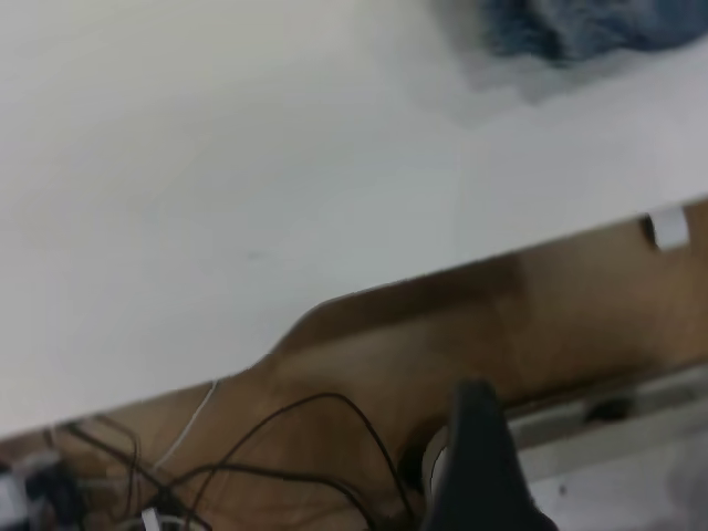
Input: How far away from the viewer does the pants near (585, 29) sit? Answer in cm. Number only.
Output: 38
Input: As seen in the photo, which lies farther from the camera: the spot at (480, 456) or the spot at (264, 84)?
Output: spot at (264, 84)
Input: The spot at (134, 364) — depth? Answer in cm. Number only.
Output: 39
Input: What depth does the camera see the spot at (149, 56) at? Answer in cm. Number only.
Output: 42
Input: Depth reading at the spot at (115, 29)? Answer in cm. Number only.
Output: 42
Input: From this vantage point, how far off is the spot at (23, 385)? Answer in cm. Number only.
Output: 40
